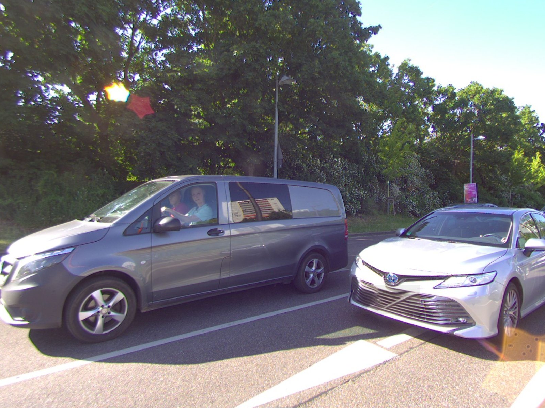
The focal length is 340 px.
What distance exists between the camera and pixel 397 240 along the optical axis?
4659mm

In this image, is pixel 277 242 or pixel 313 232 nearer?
pixel 277 242

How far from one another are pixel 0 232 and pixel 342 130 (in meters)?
13.1

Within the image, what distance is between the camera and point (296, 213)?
5418mm

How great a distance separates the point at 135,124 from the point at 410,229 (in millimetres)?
10002

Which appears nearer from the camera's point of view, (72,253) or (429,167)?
(72,253)

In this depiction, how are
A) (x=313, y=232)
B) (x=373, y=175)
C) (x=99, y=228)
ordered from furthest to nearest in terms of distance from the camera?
(x=373, y=175) → (x=313, y=232) → (x=99, y=228)

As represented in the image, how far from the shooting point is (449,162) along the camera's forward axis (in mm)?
31505

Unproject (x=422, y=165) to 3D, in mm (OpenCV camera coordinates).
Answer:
(12707, -3121, 28243)

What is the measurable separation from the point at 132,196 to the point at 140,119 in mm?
7290

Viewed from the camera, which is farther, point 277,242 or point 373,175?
point 373,175

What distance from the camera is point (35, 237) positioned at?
3.90m

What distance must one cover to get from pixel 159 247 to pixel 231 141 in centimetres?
1057

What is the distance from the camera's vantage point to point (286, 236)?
5.19 meters

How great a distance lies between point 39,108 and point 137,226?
43.4 feet

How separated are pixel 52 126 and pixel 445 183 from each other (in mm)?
28750

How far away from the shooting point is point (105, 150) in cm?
1741

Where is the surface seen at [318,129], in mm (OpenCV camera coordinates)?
(2015, -3137, 14704)

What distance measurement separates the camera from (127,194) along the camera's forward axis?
17.6 feet

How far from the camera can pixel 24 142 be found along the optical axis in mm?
14995

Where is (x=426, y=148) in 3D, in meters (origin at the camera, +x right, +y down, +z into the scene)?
(13.75, -4.74, 29.62)

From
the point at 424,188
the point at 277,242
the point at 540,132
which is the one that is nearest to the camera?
the point at 277,242

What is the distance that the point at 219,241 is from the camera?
4509 millimetres
